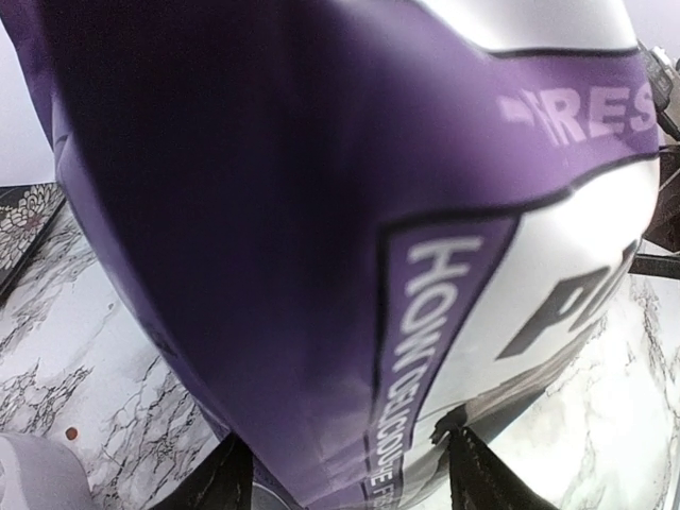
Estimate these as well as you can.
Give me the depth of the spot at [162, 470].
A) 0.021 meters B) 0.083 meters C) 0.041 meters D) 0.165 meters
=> D)
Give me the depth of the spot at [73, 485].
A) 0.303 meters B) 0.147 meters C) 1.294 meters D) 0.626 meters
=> B)
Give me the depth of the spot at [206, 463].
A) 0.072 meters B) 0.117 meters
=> A)
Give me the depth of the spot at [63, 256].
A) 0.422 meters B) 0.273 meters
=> B)
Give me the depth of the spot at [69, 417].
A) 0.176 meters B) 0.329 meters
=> A)
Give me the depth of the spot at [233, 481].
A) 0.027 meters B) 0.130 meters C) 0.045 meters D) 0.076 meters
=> D)
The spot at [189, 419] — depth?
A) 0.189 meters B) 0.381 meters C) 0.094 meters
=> A)
